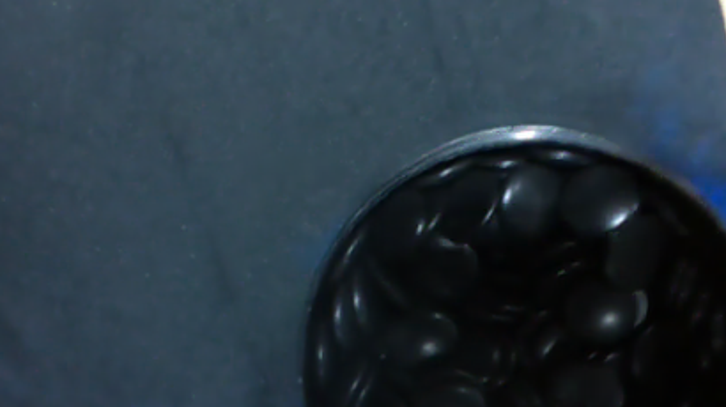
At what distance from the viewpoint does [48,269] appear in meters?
0.287

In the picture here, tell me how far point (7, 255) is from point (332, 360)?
0.132 meters

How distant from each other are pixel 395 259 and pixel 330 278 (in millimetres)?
19

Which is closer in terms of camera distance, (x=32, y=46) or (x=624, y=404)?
(x=624, y=404)

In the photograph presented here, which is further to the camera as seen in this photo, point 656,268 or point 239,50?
point 239,50

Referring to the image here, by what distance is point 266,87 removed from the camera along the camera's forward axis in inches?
10.53

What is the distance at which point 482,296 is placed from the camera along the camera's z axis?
0.748 feet

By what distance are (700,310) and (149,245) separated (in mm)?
180

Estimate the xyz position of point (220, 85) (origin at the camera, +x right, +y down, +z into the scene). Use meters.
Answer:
(-0.047, -0.039, 0.270)

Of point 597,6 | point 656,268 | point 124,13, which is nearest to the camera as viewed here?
point 656,268

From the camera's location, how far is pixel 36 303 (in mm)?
290

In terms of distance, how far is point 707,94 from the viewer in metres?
0.249

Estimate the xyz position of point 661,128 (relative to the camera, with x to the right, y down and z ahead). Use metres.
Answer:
(0.095, -0.024, 0.252)

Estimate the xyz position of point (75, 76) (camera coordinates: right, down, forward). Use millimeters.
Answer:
(-95, -42, 276)

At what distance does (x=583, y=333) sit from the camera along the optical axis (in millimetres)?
228

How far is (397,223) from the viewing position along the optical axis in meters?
0.221

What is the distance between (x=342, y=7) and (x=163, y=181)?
3.29 inches

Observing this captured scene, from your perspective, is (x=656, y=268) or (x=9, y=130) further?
(x=9, y=130)

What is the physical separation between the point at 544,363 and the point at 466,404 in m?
0.026

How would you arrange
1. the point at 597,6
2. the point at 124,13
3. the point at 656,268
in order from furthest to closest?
the point at 124,13 → the point at 597,6 → the point at 656,268

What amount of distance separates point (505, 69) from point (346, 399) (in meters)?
0.115

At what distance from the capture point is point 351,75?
0.864ft

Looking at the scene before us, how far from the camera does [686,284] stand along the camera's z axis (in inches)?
8.50
